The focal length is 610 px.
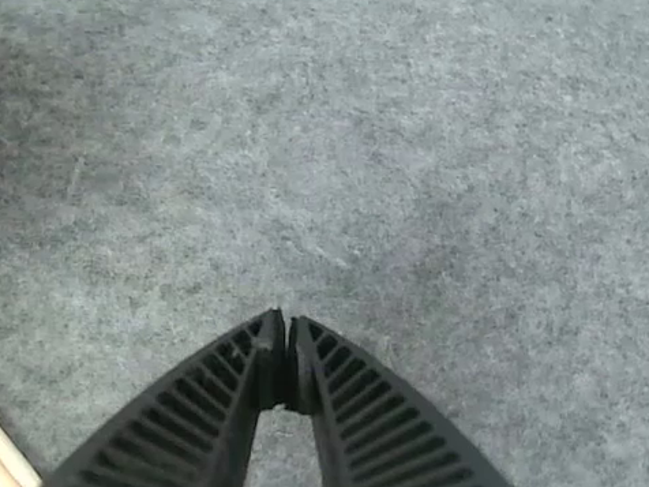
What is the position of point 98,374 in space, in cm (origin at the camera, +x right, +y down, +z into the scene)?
(-7.9, 4.6, 21.8)

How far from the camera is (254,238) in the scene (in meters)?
0.24

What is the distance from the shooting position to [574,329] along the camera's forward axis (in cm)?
24.3

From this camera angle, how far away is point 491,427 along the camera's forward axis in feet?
0.74

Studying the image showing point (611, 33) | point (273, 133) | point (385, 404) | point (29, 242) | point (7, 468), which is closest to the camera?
point (385, 404)

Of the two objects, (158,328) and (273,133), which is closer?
(158,328)

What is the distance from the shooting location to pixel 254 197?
0.25 metres

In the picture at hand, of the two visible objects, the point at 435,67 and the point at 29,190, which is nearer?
the point at 29,190

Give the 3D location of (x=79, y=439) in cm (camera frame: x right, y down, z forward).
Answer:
(-8.2, 6.6, 21.0)

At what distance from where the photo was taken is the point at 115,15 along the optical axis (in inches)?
10.67

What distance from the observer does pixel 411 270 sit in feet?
0.80

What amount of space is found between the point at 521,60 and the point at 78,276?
0.711 feet

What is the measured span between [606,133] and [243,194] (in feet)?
0.55

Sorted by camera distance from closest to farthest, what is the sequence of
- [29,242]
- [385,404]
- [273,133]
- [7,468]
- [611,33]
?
[385,404]
[7,468]
[29,242]
[273,133]
[611,33]

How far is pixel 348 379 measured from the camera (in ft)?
0.38

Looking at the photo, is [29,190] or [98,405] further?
[29,190]

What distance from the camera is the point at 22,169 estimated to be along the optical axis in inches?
9.45

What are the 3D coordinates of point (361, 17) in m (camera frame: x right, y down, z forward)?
(0.018, -0.106, 0.286)

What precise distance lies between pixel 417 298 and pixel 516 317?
40mm

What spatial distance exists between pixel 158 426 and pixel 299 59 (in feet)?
0.69

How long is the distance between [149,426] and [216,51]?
0.21 m

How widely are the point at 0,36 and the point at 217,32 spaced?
0.09m

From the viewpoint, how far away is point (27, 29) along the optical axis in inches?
10.36
